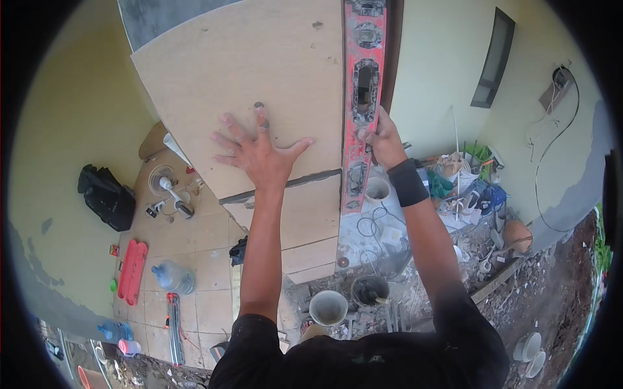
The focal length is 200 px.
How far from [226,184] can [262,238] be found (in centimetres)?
16.9

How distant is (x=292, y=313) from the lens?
4.420 ft

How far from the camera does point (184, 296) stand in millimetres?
1405

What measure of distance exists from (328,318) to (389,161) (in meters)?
1.32

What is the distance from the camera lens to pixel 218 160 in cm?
35.9

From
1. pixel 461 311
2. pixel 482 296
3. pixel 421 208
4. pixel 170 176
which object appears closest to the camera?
pixel 461 311

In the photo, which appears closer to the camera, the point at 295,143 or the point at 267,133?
the point at 267,133

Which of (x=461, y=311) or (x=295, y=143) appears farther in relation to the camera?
(x=295, y=143)

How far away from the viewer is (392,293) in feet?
4.73

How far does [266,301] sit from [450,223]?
1921 mm

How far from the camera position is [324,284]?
150.7 cm

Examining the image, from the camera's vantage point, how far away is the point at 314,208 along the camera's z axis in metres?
0.62

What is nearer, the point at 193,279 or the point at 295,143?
the point at 295,143

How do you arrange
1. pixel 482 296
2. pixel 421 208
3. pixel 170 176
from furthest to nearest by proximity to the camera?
pixel 170 176 → pixel 482 296 → pixel 421 208

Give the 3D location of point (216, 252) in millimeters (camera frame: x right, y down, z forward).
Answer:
(-902, 489, 1653)

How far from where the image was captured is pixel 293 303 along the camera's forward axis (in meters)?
1.42

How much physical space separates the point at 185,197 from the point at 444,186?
2.78 meters

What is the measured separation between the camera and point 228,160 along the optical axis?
1.169 feet

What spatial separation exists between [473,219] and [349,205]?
5.988 ft

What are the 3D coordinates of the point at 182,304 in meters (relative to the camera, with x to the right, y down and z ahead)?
(-1.221, 0.979, 1.368)

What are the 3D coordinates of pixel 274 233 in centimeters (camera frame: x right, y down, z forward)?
(-7.5, 6.3, 36.9)

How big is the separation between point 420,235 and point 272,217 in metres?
0.29

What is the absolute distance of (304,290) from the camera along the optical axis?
4.726 ft
